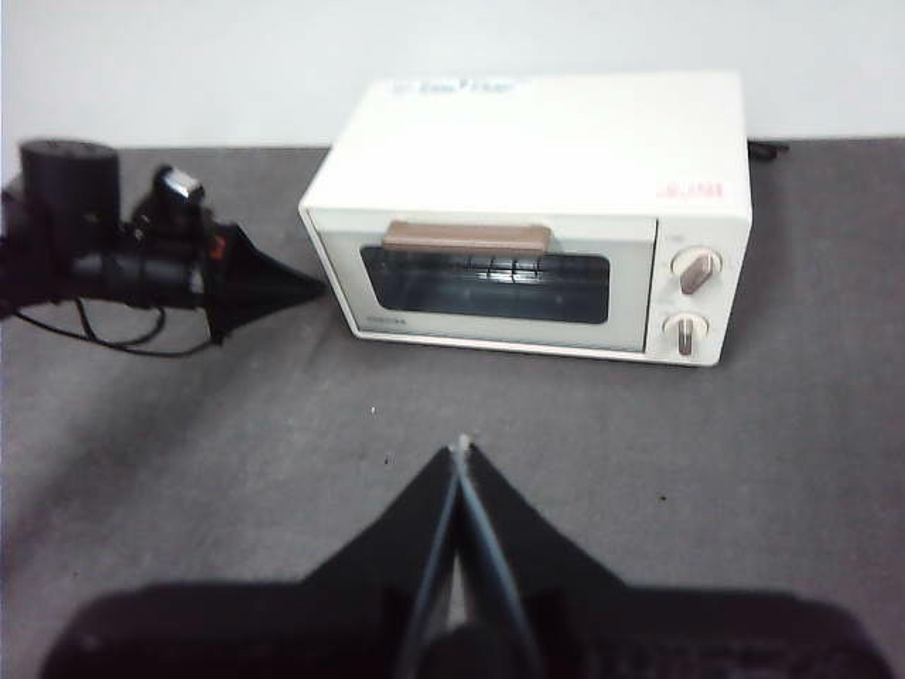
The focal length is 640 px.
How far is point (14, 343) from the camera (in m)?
0.76
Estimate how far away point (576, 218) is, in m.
0.48
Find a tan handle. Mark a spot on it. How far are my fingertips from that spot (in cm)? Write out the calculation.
Where the fingertips would meet: pixel (463, 460), depth ≈ 13.4 cm
Tan handle: pixel (460, 239), depth ≈ 49.9 cm
Forward = object depth - fingertip depth = 49.9 - 13.4 = 36.5 cm
Right of the fingertips ≈ -0.3 cm
Down from the fingertips ≈ -10.3 cm
Total distance = sqrt(forward^2 + right^2 + down^2) = sqrt(36.5^2 + (-0.3)^2 + (-10.3)^2) = 37.9 cm
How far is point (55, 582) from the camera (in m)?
0.56
